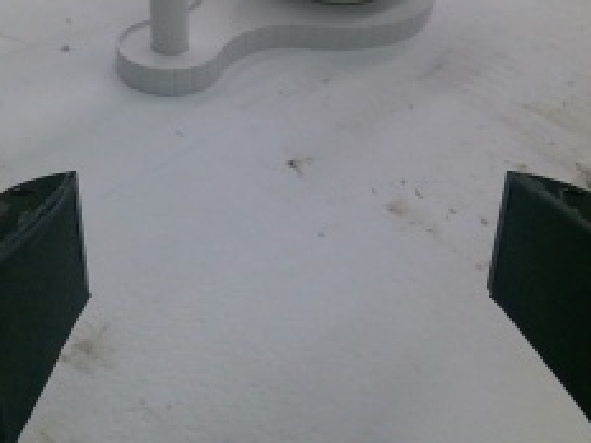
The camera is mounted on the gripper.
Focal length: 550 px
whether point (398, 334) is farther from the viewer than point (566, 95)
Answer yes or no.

no

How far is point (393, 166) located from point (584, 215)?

183 mm

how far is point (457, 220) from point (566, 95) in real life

143 mm

